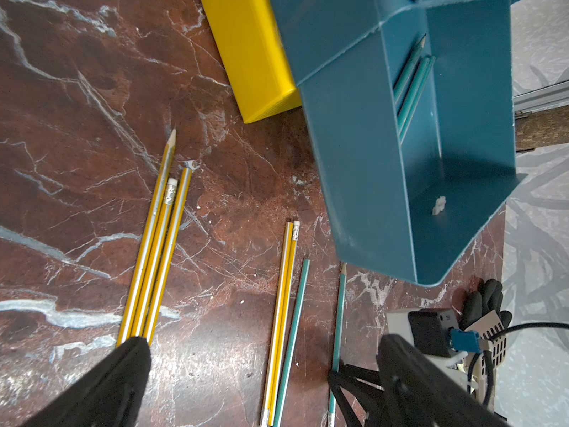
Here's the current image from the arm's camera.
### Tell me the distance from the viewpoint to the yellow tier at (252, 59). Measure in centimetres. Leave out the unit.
17.0

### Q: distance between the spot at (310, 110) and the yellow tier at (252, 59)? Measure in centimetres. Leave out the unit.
6.1

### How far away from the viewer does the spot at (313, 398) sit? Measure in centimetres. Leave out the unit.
27.2

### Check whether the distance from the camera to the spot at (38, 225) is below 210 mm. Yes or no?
Yes

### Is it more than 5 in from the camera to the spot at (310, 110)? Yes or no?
Yes

